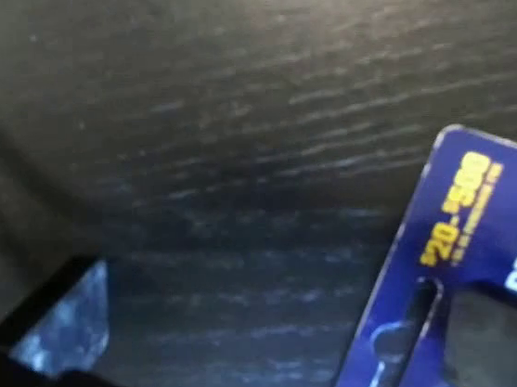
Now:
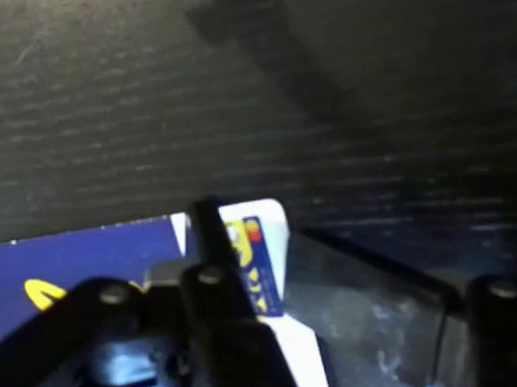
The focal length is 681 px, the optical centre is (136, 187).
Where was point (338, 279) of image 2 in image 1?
on the gripper
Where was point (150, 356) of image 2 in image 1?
moved
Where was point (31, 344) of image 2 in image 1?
on the gripper
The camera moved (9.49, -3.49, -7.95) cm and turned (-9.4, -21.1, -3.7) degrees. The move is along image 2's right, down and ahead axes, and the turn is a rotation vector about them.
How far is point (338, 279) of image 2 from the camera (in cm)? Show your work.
In image 1: it moves with the camera, so can't triangulate
Depth ≈ 14.0 cm
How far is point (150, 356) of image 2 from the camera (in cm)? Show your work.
In image 1: it moved, so can't triangulate
Depth ≈ 12.0 cm
